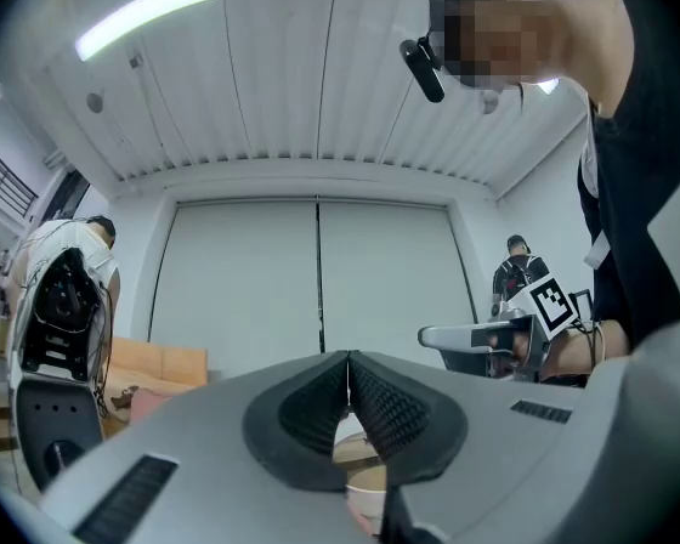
What depth would a depth sensor at the camera report for the surface at 466,345? Roughly is fine. Answer: 18 cm
Tell me if the surface at 400,293 is beyond 100 cm from the camera. Answer: yes
camera to the surface at 460,129 distance pls
Roughly is fine. Answer: 145 cm
Answer this for the image: the surface at 183,352 closer to the camera than the surface at 398,193? Answer: yes
I need the actual distance from the surface at 400,293 to the surface at 466,345, not the on-screen one. Roughly is fine. Answer: 169 cm
i need the depth for the surface at 276,306
Roughly is fine. Answer: 160 cm
Is the camera more than 300 cm away from the surface at 211,289? Answer: no
